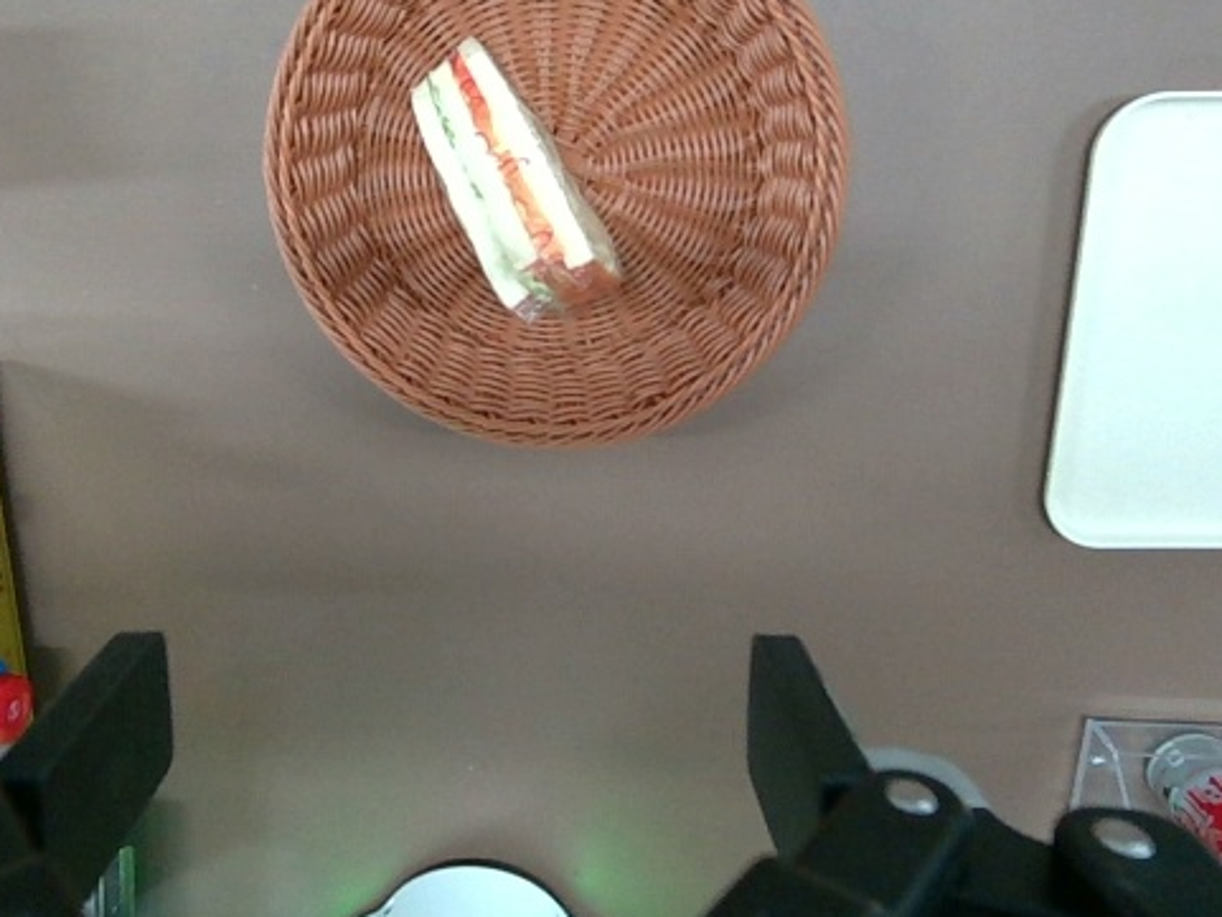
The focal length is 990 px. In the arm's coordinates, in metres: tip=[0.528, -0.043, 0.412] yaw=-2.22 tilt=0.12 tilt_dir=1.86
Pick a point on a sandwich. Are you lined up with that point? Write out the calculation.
Sandwich: pixel (514, 194)
Going straight down, the gripper lands at: (552, 288)
Offset right in the image ≈ -0.019 m
Offset up in the image ≈ 0.038 m
Image right, in the arm's axes = (cos(yaw), sin(yaw)) = (cos(-2.22), sin(-2.22)) = (-0.605, -0.797)
Image up, in the arm's axes = (-sin(yaw), cos(yaw)) = (0.797, -0.605)
Move = offset right * image right + offset up * image up = -0.019 * (-0.605, -0.797) + 0.038 * (0.797, -0.605) = (0.042, -0.008) m
Target = tip + move = (0.528, -0.043) + (0.042, -0.008) = (0.570, -0.051) m
Distance to move = sqrt(0.042^2 + (-0.008)^2) = 0.043 m
Lined up (within 0.02 m)? 0.043 >= 0.02, so no
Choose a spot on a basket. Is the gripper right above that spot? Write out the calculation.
Basket: pixel (722, 120)
Going straight down, the gripper lands at: (552, 288)
Offset right in the image ≈ 0.084 m
Offset up in the image ≈ 0.066 m
Image right, in the arm's axes = (cos(yaw), sin(yaw)) = (cos(-2.22), sin(-2.22)) = (-0.605, -0.797)
Image up, in the arm's axes = (-sin(yaw), cos(yaw)) = (0.797, -0.605)
Move = offset right * image right + offset up * image up = 0.084 * (-0.605, -0.797) + 0.066 * (0.797, -0.605) = (0.002, -0.107) m
Target = tip + move = (0.528, -0.043) + (0.002, -0.107) = (0.530, -0.150) m
Distance to move = sqrt(0.002^2 + (-0.107)^2) = 0.107 m
Lined up (within 0.02 m)? 0.107 >= 0.02, so no
